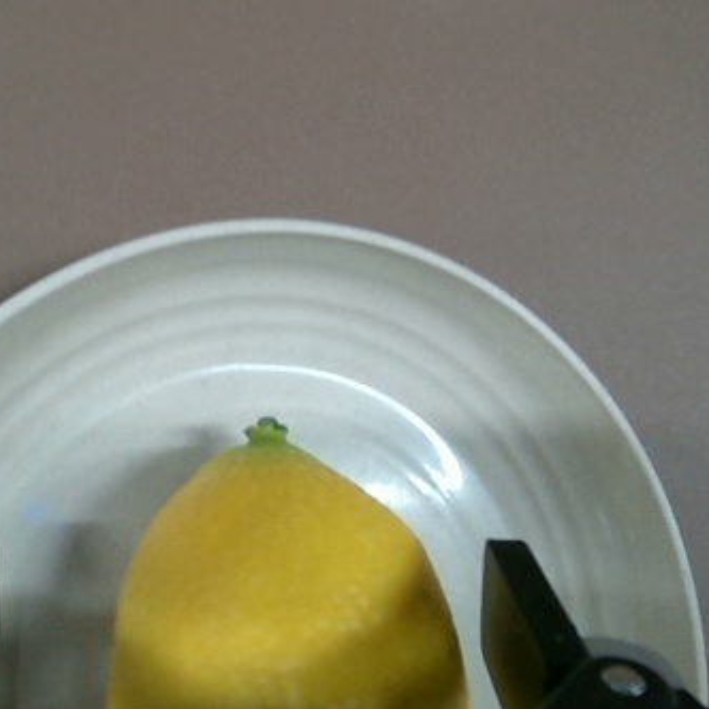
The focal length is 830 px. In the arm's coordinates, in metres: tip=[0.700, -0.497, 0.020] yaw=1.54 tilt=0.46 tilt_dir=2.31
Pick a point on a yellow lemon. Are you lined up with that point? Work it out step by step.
Yellow lemon: pixel (287, 618)
Going straight down, the gripper lands at: (240, 578)
Offset right in the image ≈ -0.004 m
Offset up in the image ≈ 0.000 m
Image right, in the arm's axes = (cos(yaw), sin(yaw)) = (cos(1.54), sin(1.54)) = (0.031, 1.000)
Image up, in the arm's axes = (-sin(yaw), cos(yaw)) = (-1.000, 0.031)
Move = offset right * image right + offset up * image up = -0.004 * (0.031, 1.000) + 0.000 * (-1.000, 0.031) = (0.000, -0.004) m
New position = tip + move = (0.700, -0.497) + (0.000, -0.004) = (0.700, -0.501) m
Distance to move = sqrt(0.000^2 + (-0.004)^2) = 0.004 m
Lined up (within 0.02 m)? 0.004 < 0.02, so yes
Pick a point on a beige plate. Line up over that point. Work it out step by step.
Beige plate: pixel (242, 238)
Going straight down, the gripper lands at: (240, 578)
Offset right in the image ≈ -0.001 m
Offset up in the image ≈ 0.068 m
Image right, in the arm's axes = (cos(yaw), sin(yaw)) = (cos(1.54), sin(1.54)) = (0.031, 1.000)
Image up, in the arm's axes = (-sin(yaw), cos(yaw)) = (-1.000, 0.031)
Move = offset right * image right + offset up * image up = -0.001 * (0.031, 1.000) + 0.068 * (-1.000, 0.031) = (-0.068, 0.001) m
New position = tip + move = (0.700, -0.497) + (-0.068, 0.001) = (0.632, -0.496) m
Distance to move = sqrt((-0.068)^2 + 0.001^2) = 0.068 m
Lined up already (within 0.02 m)? 0.068 >= 0.02, so no
